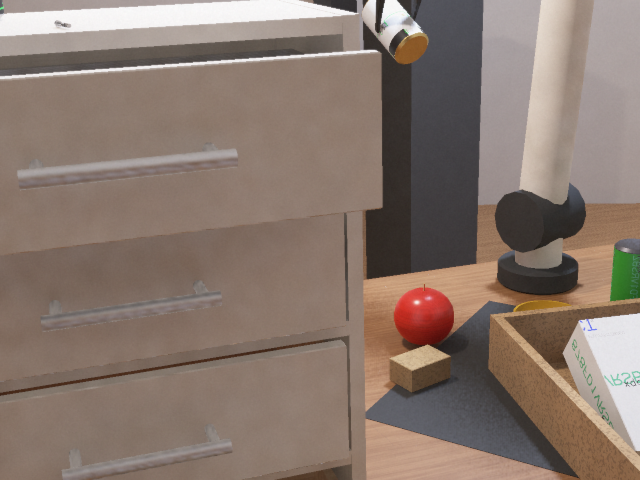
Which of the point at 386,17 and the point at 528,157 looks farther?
the point at 386,17

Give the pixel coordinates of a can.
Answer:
(397,31)

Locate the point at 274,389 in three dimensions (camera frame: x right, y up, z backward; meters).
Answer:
(-0.035, -0.115, -0.709)

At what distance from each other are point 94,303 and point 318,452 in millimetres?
223

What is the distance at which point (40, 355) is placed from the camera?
2.110 feet

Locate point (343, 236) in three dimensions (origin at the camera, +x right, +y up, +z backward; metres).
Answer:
(0.018, 0.003, -0.688)

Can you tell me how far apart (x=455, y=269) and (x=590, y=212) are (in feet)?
9.024

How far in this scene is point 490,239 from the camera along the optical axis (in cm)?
377.7

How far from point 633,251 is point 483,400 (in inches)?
11.44

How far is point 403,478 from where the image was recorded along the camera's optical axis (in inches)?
37.43

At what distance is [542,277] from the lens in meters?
1.392

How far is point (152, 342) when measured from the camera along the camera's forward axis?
0.666m

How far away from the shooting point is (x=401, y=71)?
7.621 feet

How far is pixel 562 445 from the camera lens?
975 millimetres

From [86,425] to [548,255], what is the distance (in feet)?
2.987

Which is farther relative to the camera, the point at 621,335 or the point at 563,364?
the point at 563,364

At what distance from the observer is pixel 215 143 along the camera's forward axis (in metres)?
0.555

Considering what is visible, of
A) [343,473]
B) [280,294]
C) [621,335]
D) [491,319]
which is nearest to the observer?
[280,294]
